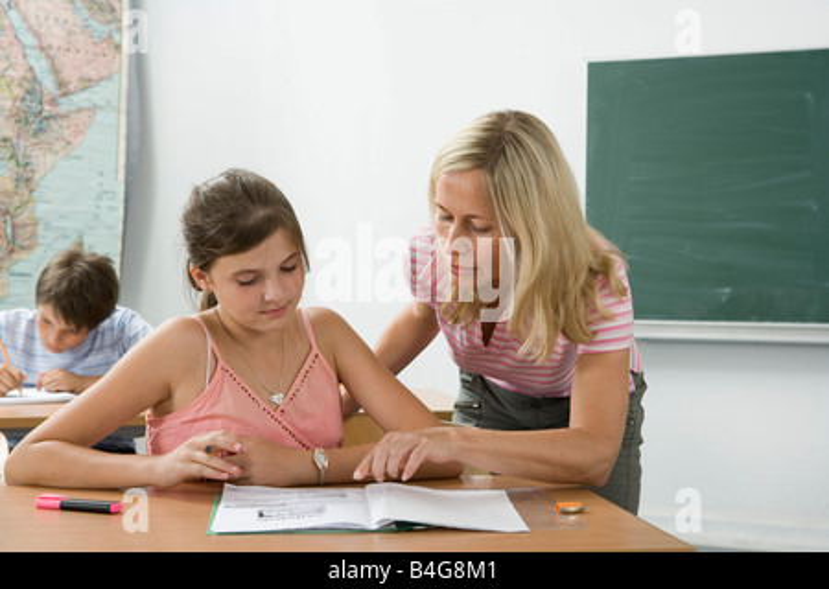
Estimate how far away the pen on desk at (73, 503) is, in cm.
118.8
